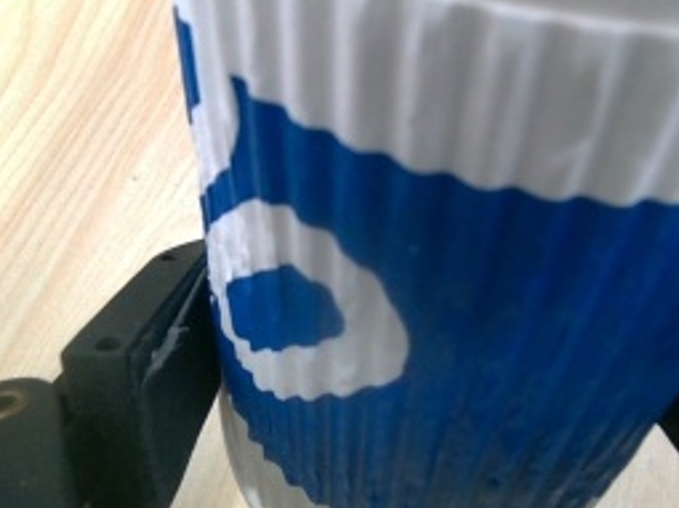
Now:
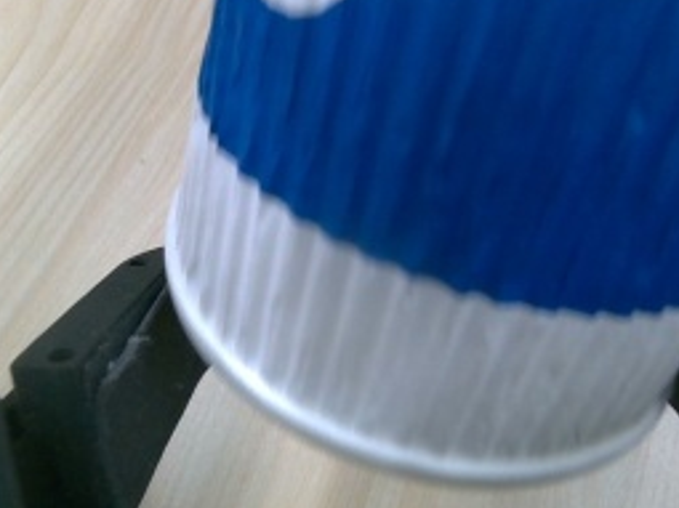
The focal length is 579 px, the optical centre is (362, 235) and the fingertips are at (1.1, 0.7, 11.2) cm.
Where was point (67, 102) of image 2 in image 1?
[61, 120]
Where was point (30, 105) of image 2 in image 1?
[25, 123]
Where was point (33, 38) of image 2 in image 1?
[25, 56]
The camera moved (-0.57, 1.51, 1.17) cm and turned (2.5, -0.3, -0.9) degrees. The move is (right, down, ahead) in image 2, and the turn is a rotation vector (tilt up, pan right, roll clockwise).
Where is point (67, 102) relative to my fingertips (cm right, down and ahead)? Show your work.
Same point in image 1: (61, 120)
Lens distortion: small
Corrected for the turn = (61, 120) rotated by (-2.5, 0.3, 0.9) degrees = (69, 142)
Parallax in y = 142 - 102 = 40 px
Pixels from centre = 142 - 235 = -93 px
Depth = (focal length · move down - pixels from centre · move ahead) / parallax = (579 · 1.51 - (-93) · 1.17) / 40 = (874.29 - (-108.81)) / 40 = 983.1 / 40 = 24.6 cm
Right of the camera = (x - centre x) · depth / focal length = (67 - 362) · 24.6 / 579 = -12.5 cm
Down from the camera = (y - centre y) · depth / focal length = (102 - 235) · 24.6 / 579 = -5.7 cm
Offset = (right, down, depth) - fingertips = (-12.5, -5.7, 24.6) - (1.1, 0.7, 11.2) = (-13.6, -6.4, 13.4) cm
Between the fingers? no
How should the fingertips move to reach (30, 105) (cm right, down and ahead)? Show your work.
Same point in image 1: (25, 123)
Lens distortion: small
Corrected for the turn = (25, 123) rotated by (-2.5, 0.3, 0.9) degrees = (33, 144)
Parallax in y = 144 - 105 = 39 px
Pixels from centre = 144 - 235 = -91 px
Depth = (focal length · move down - pixels from centre · move ahead) / parallax = (579 · 1.51 - (-91) · 1.17) / 39 = (874.29 - (-106.47)) / 39 = 980.76 / 39 = 25.1 cm
Right of the camera = (x - centre x) · depth / focal length = (30 - 362) · 25.1 / 579 = -14.4 cm
Down from the camera = (y - centre y) · depth / focal length = (105 - 235) · 25.1 / 579 = -5.6 cm
Offset = (right, down, depth) - fingertips = (-14.4, -5.6, 25.1) - (1.1, 0.7, 11.2) = (-15.5, -6.3, 13.9) cm
Between the fingers? no
